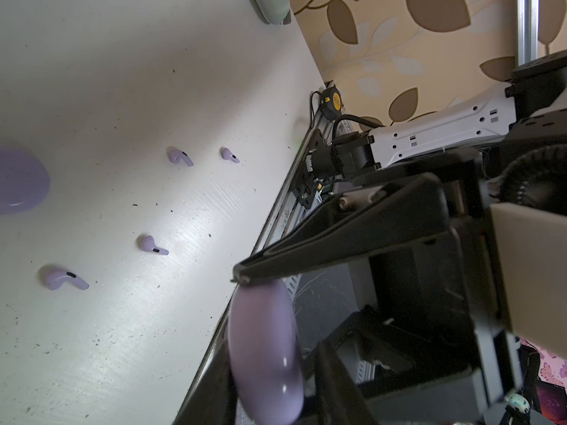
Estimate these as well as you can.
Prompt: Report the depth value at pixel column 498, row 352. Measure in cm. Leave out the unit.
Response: 10.4

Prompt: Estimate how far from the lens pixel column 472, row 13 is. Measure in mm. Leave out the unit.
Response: 545

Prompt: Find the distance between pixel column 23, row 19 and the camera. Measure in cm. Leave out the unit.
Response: 21.2

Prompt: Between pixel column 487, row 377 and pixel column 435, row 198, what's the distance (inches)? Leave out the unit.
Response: 2.7

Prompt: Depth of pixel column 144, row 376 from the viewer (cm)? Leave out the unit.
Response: 25.6

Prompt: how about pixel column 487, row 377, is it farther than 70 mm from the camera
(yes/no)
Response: Yes

